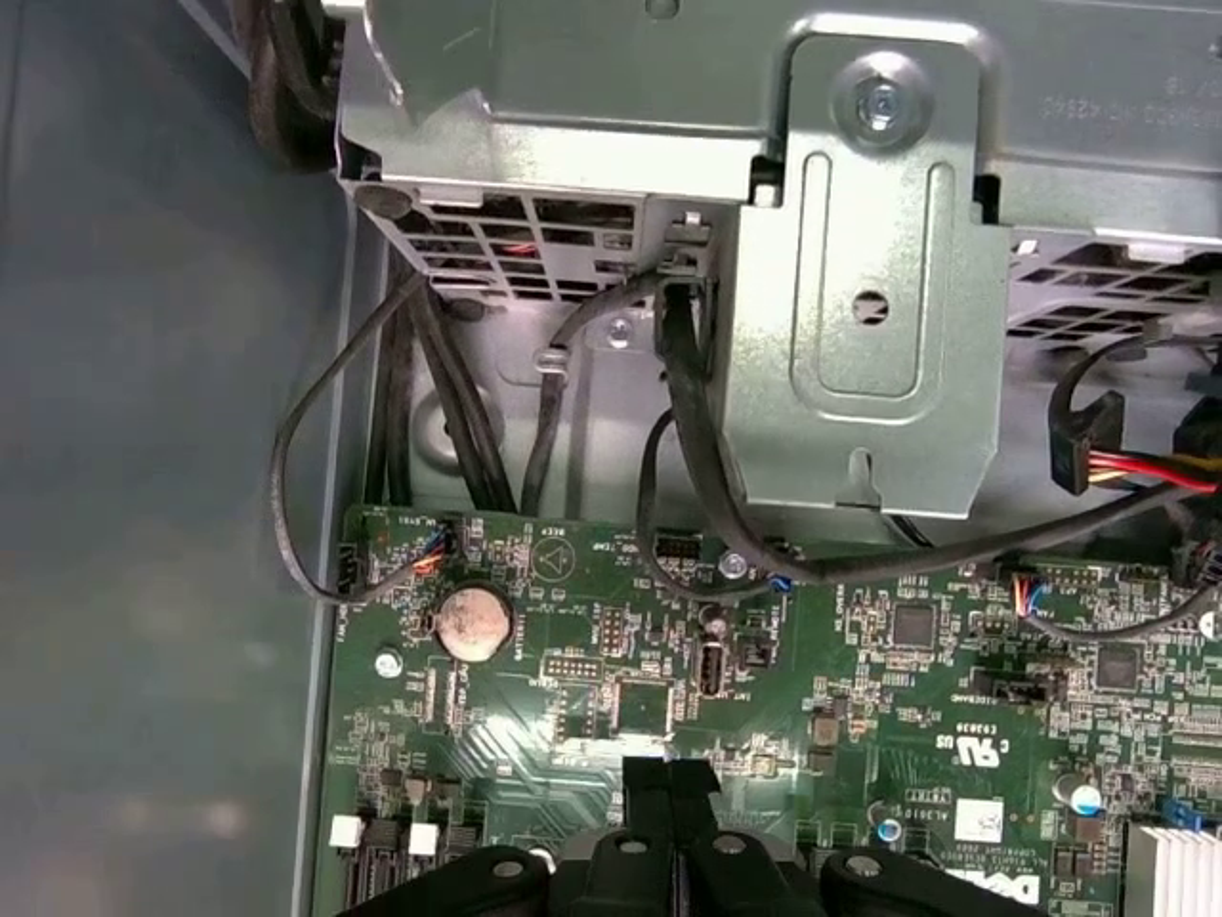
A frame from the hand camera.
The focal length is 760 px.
Does the silver drive cage come before or after the image centre in a right-to-left scan?
Answer:
before
The silver drive cage would end up on which side, left or right, if the picture were turned through 180°?
Answer:
left
If you crop this photo from the bottom edge upward, is the coin battery @ (470, 616) the last of the two to be cut away, compared with the silver drive cage?
Answer:
no
Would a line sliding down from the top of the photo reach the coin battery @ (470, 616) before the silver drive cage?
Answer:
no
